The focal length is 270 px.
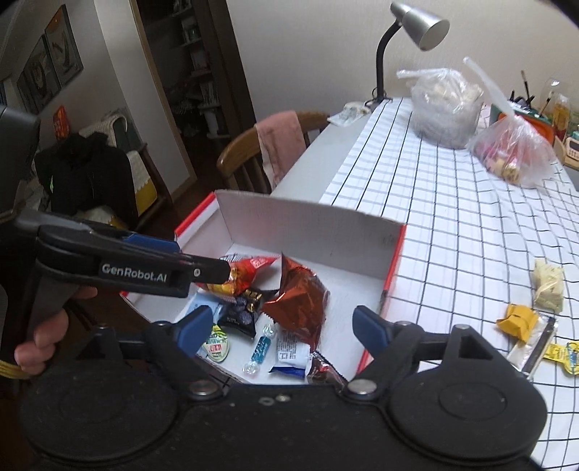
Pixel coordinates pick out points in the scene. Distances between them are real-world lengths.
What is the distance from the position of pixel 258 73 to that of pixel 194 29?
6.586 ft

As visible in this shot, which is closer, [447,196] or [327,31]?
[447,196]

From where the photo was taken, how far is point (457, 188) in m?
0.467

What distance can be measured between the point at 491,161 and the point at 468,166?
0.210 feet

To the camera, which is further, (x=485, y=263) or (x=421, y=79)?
(x=421, y=79)

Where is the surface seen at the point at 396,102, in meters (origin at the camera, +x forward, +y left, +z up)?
(0.773, -0.383, 0.493)

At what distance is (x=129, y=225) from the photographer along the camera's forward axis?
5.132 feet

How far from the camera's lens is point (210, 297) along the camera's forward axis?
14.20 inches

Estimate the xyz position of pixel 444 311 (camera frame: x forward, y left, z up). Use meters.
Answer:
(0.303, -0.211, -0.085)

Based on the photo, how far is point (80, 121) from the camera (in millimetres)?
1720

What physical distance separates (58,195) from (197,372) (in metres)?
1.652

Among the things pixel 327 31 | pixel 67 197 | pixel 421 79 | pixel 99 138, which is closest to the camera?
pixel 421 79

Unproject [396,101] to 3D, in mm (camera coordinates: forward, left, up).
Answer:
(780, -389, 503)

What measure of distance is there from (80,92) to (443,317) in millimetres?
2632

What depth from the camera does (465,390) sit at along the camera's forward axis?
0.047 m

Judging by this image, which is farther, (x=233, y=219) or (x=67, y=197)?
(x=67, y=197)

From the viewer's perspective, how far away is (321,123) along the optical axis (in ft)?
2.760

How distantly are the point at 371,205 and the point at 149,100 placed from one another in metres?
1.909

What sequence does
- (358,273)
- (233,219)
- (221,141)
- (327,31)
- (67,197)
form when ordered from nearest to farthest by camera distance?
(358,273)
(233,219)
(327,31)
(67,197)
(221,141)

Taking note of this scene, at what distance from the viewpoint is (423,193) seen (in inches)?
18.59

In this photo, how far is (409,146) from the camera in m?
0.607

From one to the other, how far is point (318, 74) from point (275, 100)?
10.21 inches

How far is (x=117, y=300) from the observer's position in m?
1.390
